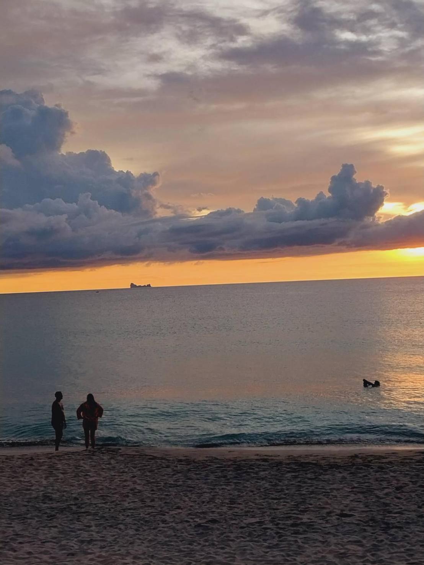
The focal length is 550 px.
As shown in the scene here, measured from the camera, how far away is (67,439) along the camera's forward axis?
93.1ft

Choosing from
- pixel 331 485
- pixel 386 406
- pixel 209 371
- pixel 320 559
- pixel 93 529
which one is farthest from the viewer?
pixel 209 371

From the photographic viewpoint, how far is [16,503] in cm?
1520

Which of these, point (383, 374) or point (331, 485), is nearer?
point (331, 485)

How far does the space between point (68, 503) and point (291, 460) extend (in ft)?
27.8

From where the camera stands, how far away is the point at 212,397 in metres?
41.4

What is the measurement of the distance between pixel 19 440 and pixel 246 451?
12.6m

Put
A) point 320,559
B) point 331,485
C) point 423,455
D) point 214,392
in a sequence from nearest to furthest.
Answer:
1. point 320,559
2. point 331,485
3. point 423,455
4. point 214,392

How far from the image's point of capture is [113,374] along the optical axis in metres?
56.9

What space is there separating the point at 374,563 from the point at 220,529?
3.69 meters

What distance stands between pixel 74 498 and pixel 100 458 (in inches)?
197

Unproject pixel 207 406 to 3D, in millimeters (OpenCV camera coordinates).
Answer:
(-329, 8504, 38125)

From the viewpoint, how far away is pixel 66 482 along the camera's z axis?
17.2m

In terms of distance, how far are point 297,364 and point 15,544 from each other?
47800 millimetres

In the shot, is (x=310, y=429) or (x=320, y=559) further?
(x=310, y=429)

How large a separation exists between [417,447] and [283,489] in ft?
37.1

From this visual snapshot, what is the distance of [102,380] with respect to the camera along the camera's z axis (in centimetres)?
5297

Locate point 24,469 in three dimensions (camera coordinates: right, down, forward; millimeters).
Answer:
(-6436, 6416, 19000)

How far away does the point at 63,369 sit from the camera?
61.9m

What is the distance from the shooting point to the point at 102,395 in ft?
146

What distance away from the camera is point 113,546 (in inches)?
478

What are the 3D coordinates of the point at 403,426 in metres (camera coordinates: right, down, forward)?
(10.45, 7.86, 30.28)

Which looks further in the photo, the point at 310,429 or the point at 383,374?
the point at 383,374
